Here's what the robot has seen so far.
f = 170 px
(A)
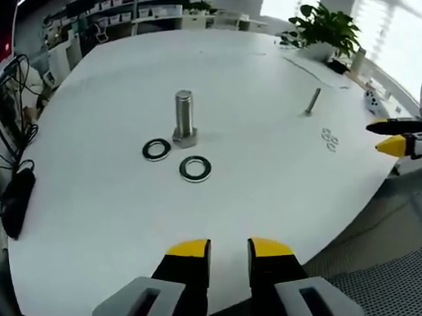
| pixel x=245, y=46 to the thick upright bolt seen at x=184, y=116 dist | 620 mm |
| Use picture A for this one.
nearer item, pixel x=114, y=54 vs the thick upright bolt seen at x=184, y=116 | the thick upright bolt seen at x=184, y=116 |
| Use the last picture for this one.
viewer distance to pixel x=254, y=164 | 211 mm |
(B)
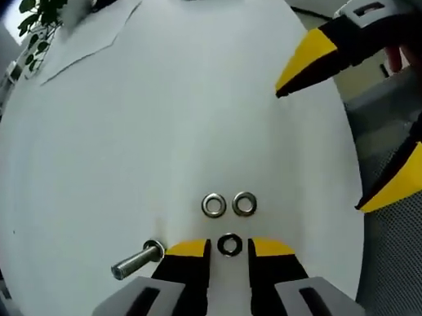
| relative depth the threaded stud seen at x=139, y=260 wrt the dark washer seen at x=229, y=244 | -32 mm |
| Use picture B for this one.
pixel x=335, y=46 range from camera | 58 mm |
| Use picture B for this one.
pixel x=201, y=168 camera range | 143 mm |
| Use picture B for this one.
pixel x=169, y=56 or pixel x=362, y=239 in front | pixel x=362, y=239 |
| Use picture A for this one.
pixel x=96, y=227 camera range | 145 mm |
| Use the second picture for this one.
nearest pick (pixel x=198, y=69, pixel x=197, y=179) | pixel x=197, y=179 |
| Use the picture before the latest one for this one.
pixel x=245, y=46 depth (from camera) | 611 mm |
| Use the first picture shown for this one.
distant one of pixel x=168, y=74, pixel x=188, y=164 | pixel x=168, y=74 |
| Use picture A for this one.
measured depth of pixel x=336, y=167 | 215 mm |
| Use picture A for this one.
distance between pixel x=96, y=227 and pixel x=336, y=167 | 331 mm |
